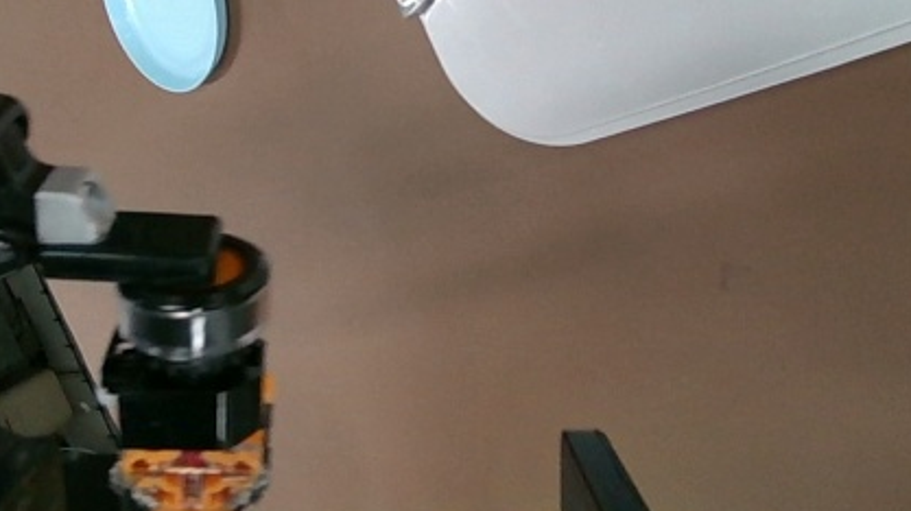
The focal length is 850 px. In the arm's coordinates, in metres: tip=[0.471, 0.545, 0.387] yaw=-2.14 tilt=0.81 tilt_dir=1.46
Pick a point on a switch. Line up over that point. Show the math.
Switch: at (195, 378)
Spot straight below the gripper: (763, 98)
Error right in the picture ≈ -0.131 m
Error up in the picture ≈ -0.097 m
Picture right, in the arm's axes = (cos(yaw), sin(yaw)) = (cos(-2.14), sin(-2.14)) = (-0.539, -0.842)
Picture up, in the arm's axes = (-sin(yaw), cos(yaw)) = (0.842, -0.539)
Move = error right × picture right + error up × picture up = -0.131 × (-0.539, -0.842) + (-0.097) × (0.842, -0.539) = (-0.011, 0.163) m
Target = tip + move = (0.471, 0.545) + (-0.011, 0.163) = (0.460, 0.708) m
Distance to move = √((-0.011)² + 0.163²) = 0.163 m
Lined up before moving (within 0.02 m)? 0.163 ≥ 0.02, so no
